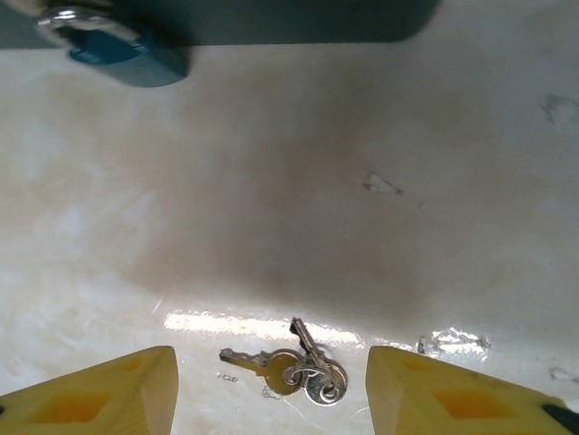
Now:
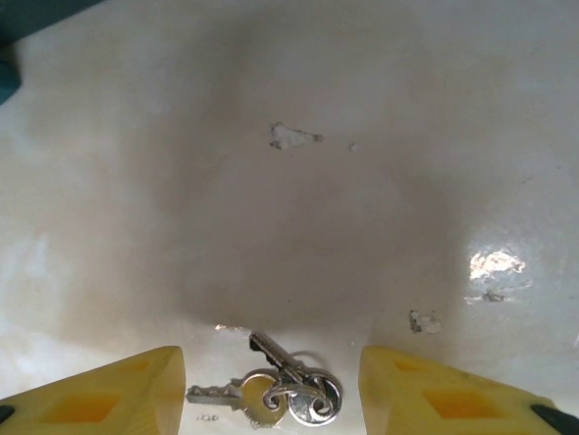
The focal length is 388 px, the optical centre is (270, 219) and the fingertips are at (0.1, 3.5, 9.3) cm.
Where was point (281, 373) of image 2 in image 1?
[307, 356]
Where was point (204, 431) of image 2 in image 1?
[220, 388]
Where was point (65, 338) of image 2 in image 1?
[132, 277]
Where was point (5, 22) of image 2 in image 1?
[197, 28]
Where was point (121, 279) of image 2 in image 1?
[203, 246]
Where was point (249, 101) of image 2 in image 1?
[360, 150]
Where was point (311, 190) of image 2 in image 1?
[381, 226]
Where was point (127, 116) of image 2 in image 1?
[262, 127]
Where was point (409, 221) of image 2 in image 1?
[443, 270]
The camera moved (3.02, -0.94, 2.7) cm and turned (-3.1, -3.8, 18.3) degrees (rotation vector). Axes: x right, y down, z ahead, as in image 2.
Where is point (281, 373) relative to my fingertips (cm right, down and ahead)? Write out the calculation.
Match in image 1: (307, 356)
Lens distortion: small
With the camera's turn undone = (307, 356) rotated by (3.1, 3.8, -18.3) degrees = (370, 312)
Parallax in x = 370 - 281 = 89 px
Pixels from centre = 370 - 270 = 100 px
Depth = (focal length * move right - pixels from centre * move ahead) / parallax = (388 * 3.02 - 100 * 2.7) / 89 = (1171.76 - 270) / 89 = 901.76 / 89 = 10.1 cm
Right of the camera = (x - centre x) * depth / focal length = (281 - 270) * 10.1 / 388 = 0.3 cm
Down from the camera = (y - centre y) * depth / focal length = (373 - 219) * 10.1 / 388 = 4.0 cm
Offset = (right, down, depth) - fingertips = (0.3, 4.0, 10.1) - (0.1, 3.5, 9.3) = (0.2, 0.5, 0.8) cm
If I closed now, would that point be between the fingertips? yes
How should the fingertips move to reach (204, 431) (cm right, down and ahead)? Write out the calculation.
Match in image 1: (220, 388)
Lens distortion: small
With the camera's turn undone = (220, 388) rotated by (3.1, 3.8, -18.3) degrees = (297, 367)
Parallax in x = 297 - 204 = 93 px
Pixels from centre = 297 - 270 = 27 px
Depth = (focal length * move right - pixels from centre * move ahead) / parallax = (388 * 3.02 - 27 * 2.7) / 93 = (1171.76 - 72.9) / 93 = 1098.86 / 93 = 11.8 cm
Right of the camera = (x - centre x) * depth / focal length = (204 - 270) * 11.8 / 388 = -2.0 cm
Down from the camera = (y - centre y) * depth / focal length = (431 - 219) * 11.8 / 388 = 6.4 cm
Offset = (right, down, depth) - fingertips = (-2.0, 6.4, 11.8) - (0.1, 3.5, 9.3) = (-2.1, 2.9, 2.5) cm
If I closed now, would that point be between the fingertips? no
